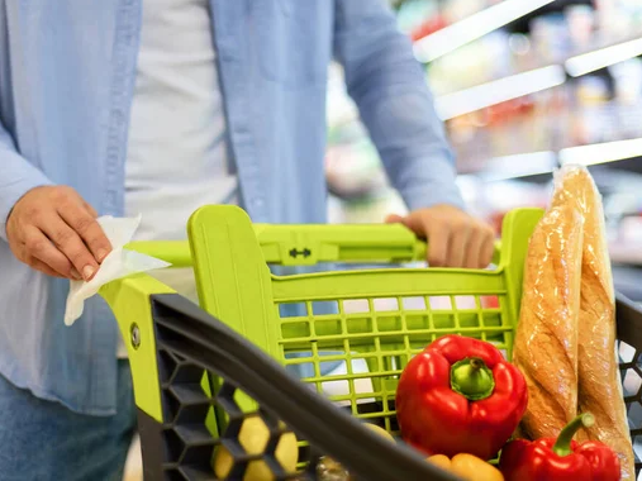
the tissue in hand z-depth: 105.8 centimeters
the baguette @ [551, 322] camera depth: 114.3 centimeters
distance between the tissue in hand @ [112, 263] and the baguette @ [551, 322]: 41.1 centimeters
